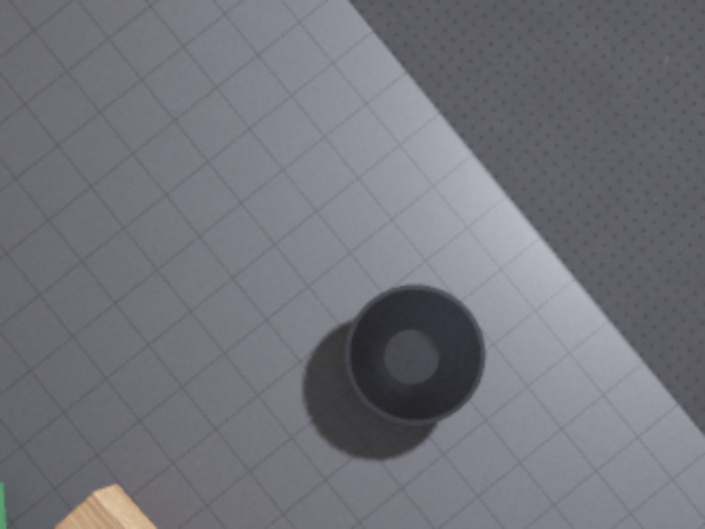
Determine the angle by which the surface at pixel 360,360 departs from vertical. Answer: 40°.
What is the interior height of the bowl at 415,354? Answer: 1.0 inches.
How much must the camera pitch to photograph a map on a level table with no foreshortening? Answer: 7°.
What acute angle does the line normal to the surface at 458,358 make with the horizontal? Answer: 41°.
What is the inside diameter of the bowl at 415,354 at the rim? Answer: 3.0 inches.
